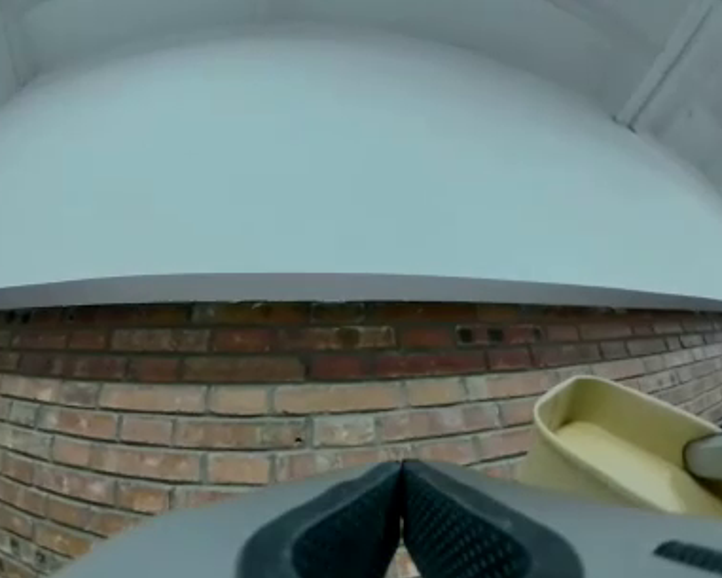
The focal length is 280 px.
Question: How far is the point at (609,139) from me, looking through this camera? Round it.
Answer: ~40 inches

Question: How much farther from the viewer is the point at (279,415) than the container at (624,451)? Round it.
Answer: ~13 inches

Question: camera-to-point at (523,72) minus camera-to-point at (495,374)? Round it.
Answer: ~30 inches

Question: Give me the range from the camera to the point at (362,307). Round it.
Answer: ~23 inches

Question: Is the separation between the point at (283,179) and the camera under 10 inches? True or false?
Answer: false

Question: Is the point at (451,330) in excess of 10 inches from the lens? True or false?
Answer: true

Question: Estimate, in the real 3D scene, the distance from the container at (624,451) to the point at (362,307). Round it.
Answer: ~19 inches

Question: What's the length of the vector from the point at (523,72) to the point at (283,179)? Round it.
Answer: ~64 inches

